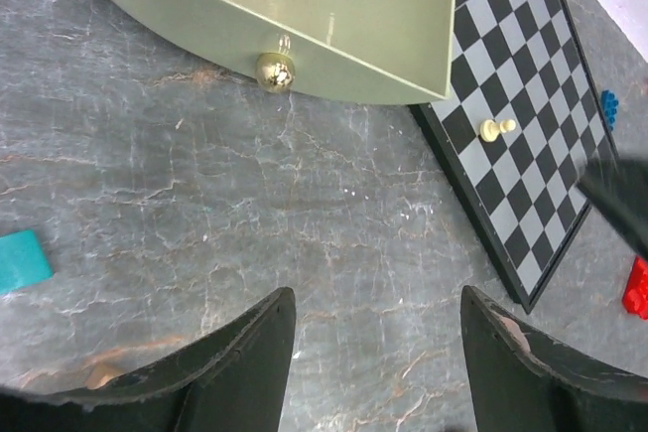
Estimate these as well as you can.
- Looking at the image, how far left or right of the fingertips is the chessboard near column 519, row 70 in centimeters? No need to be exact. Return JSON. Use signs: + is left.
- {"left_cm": -15}
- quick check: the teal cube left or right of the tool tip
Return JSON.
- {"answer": "left"}
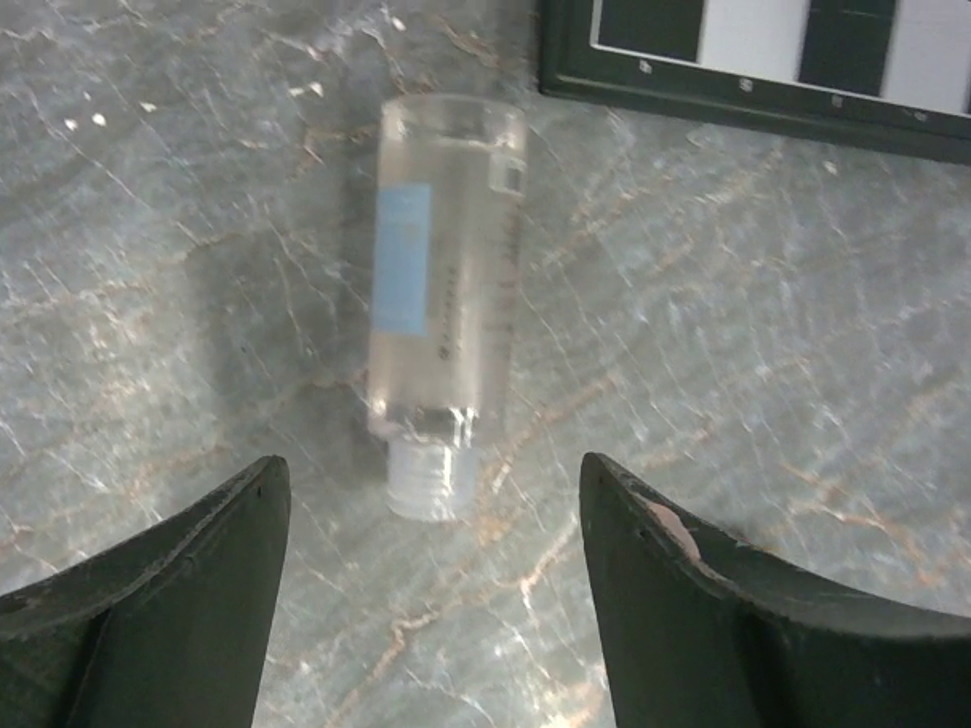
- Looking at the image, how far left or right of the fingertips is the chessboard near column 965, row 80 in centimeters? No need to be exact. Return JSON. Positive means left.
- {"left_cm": -18}
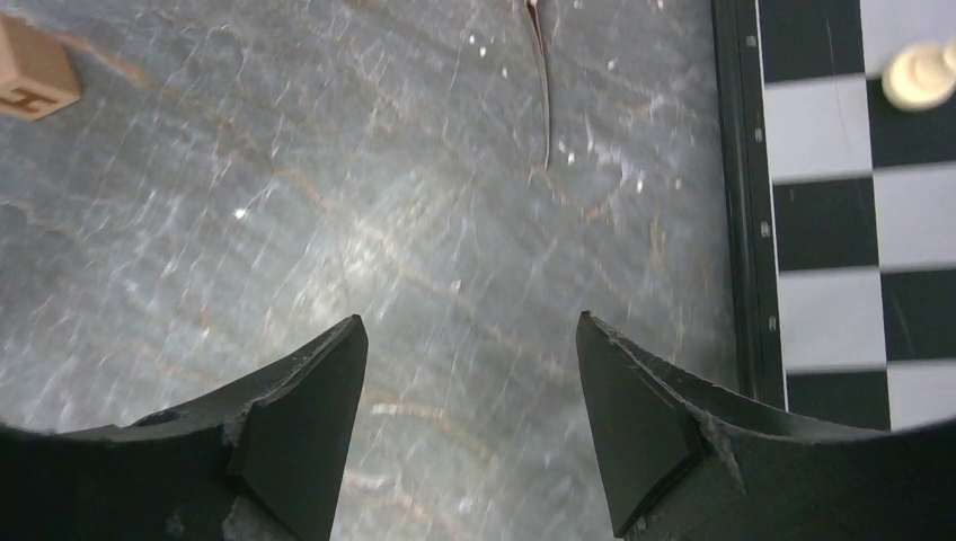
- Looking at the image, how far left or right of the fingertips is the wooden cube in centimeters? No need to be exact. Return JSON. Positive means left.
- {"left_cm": 19}
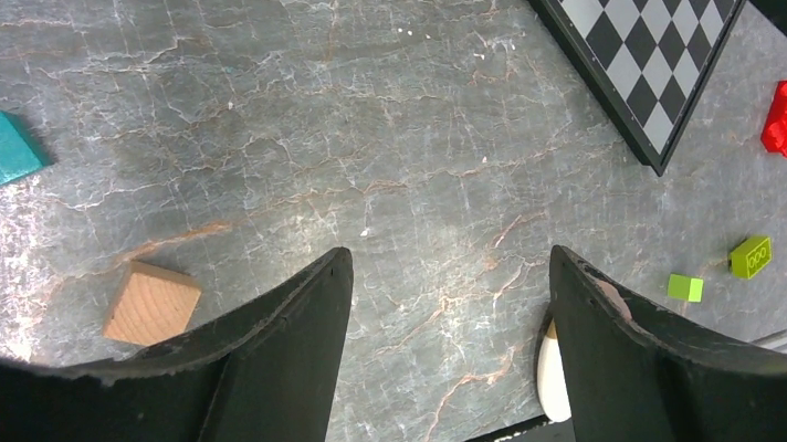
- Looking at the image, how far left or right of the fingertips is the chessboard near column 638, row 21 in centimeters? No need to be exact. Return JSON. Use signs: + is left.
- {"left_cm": -16}
